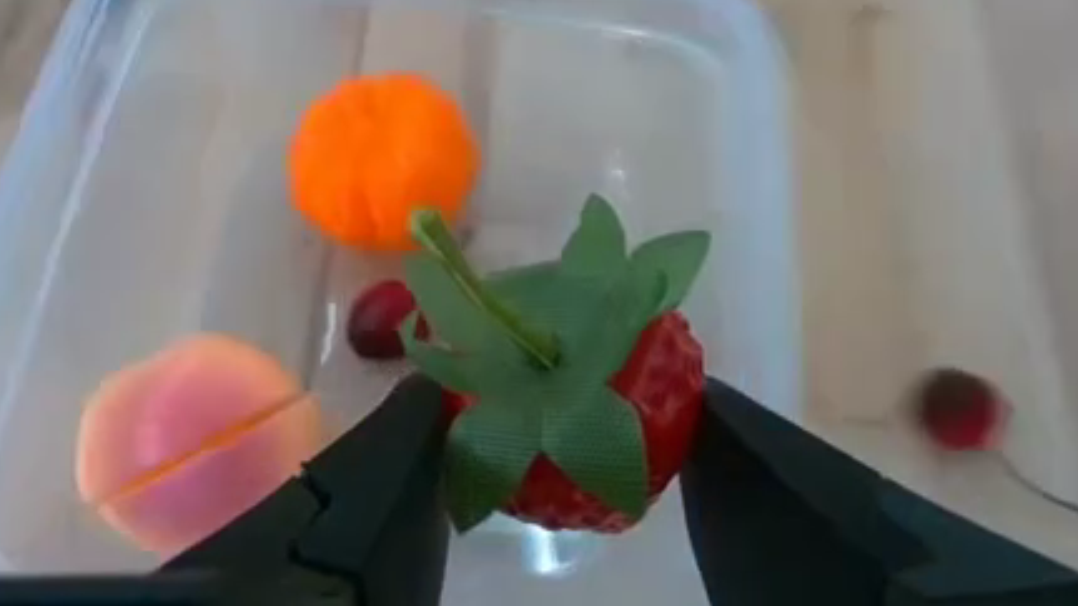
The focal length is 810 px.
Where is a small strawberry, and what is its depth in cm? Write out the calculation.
Location: (562, 356)
Edge pixels: (417, 364), (703, 364)
Apparent span = 703 − 417 = 286 px
True span ≈ 3.4 cm
Distance from the camera = focal length × true span ÷ apparent span = 810 × 3.4 ÷ 286 = 9.6 cm
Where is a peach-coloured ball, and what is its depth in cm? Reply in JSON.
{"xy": [199, 421], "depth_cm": 17.3}
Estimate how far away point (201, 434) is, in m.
0.171
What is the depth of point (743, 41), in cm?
19.6
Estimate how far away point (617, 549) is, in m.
0.211
